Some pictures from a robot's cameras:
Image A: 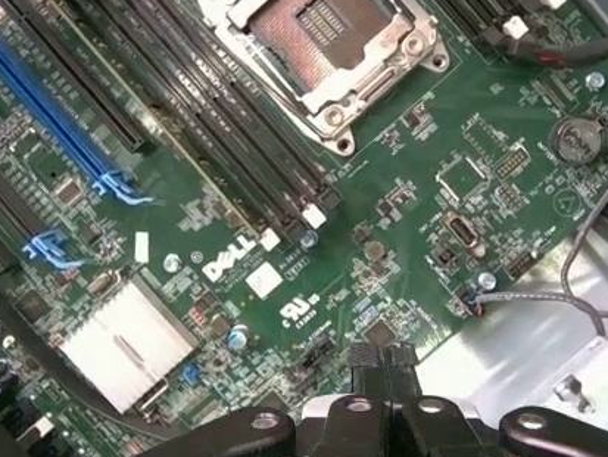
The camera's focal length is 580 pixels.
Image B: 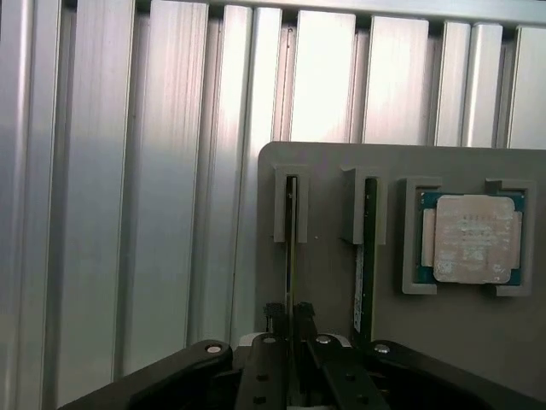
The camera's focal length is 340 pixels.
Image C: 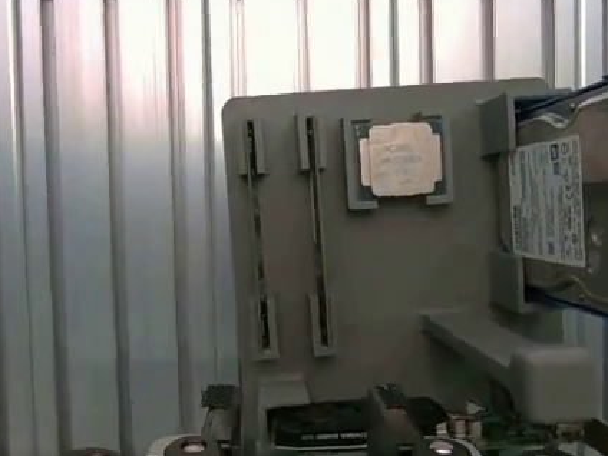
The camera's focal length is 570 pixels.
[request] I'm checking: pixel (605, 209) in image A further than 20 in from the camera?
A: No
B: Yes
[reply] A: No
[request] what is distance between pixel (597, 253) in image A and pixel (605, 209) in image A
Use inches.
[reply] 0.9 in
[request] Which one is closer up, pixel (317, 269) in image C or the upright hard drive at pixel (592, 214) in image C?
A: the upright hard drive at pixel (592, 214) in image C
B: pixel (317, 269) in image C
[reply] A: the upright hard drive at pixel (592, 214) in image C
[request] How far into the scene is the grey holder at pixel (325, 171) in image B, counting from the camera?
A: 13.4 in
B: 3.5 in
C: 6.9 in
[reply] C: 6.9 in
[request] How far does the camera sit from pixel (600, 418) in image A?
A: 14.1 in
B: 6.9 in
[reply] B: 6.9 in
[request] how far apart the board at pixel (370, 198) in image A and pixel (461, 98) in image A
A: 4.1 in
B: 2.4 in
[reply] B: 2.4 in
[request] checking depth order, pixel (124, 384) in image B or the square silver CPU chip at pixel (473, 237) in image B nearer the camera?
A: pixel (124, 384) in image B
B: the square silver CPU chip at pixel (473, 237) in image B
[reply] A: pixel (124, 384) in image B
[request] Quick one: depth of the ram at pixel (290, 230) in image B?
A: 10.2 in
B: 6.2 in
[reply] B: 6.2 in
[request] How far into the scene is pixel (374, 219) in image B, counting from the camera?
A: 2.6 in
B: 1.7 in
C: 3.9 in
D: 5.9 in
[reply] D: 5.9 in
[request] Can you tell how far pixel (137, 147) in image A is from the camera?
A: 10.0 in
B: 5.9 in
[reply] A: 10.0 in
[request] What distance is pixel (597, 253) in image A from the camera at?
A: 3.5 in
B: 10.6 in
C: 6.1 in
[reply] B: 10.6 in
